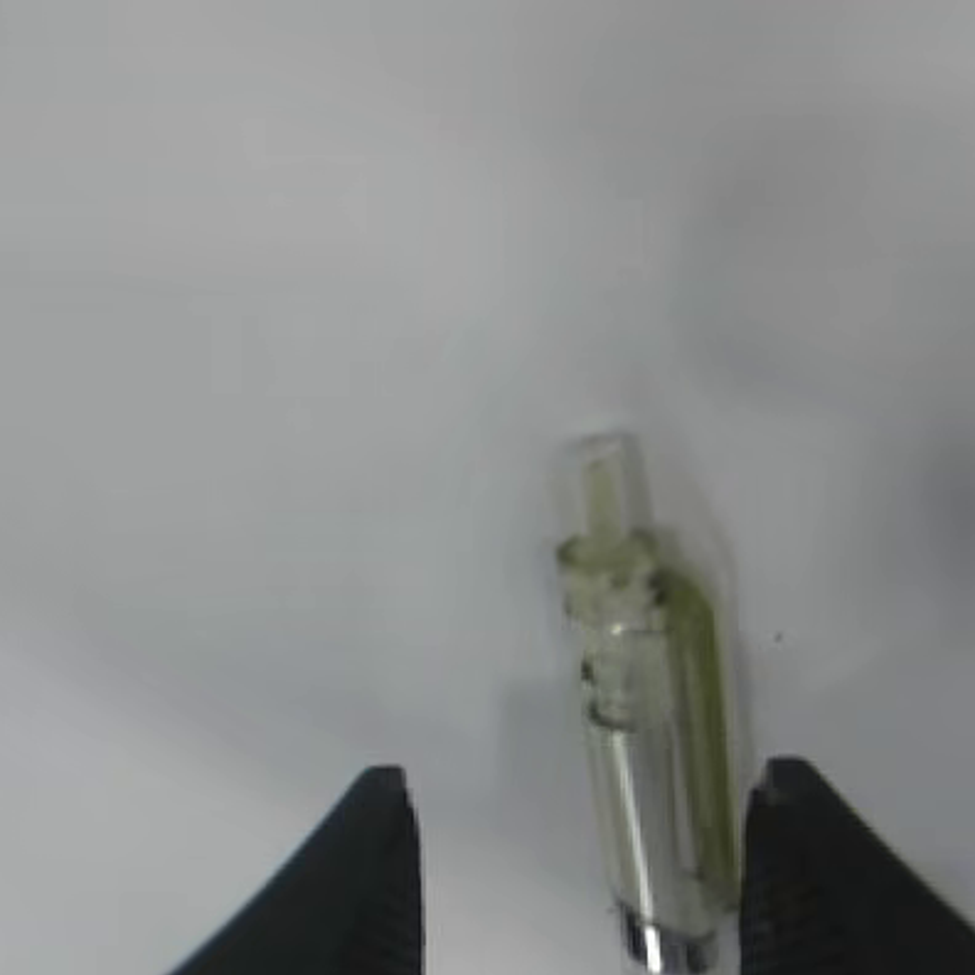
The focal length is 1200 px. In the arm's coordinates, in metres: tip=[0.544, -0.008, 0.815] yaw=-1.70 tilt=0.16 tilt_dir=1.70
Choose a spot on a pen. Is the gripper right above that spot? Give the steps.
Pen: pixel (656, 887)
Spot straight below the gripper: (590, 727)
Error right in the image ≈ 0.009 m
Error up in the image ≈ -0.020 m
Image right, in the arm's axes = (cos(yaw), sin(yaw)) = (cos(-1.70), sin(-1.70)) = (-0.129, -0.992)
Image up, in the arm's axes = (-sin(yaw), cos(yaw)) = (0.992, -0.129)
Move = error right · image right + error up · image up = 0.009 · (-0.129, -0.992) + (-0.020) · (0.992, -0.129) = (-0.021, -0.006) m
Target = tip + move = (0.544, -0.008) + (-0.021, -0.006) = (0.523, -0.014) m
Distance to move = √((-0.021)² + (-0.006)²) = 0.022 m
Lined up (within 0.02 m)? 0.022 ≥ 0.02, so no
